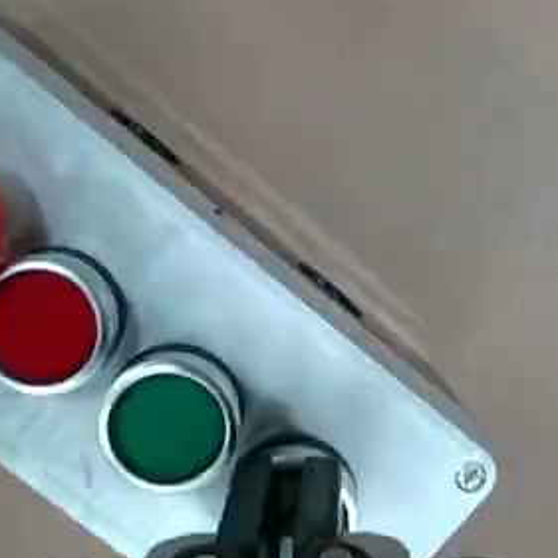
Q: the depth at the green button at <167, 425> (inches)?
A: Around 6.2 in.
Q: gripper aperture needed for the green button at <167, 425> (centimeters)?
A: Around 2.3 cm.
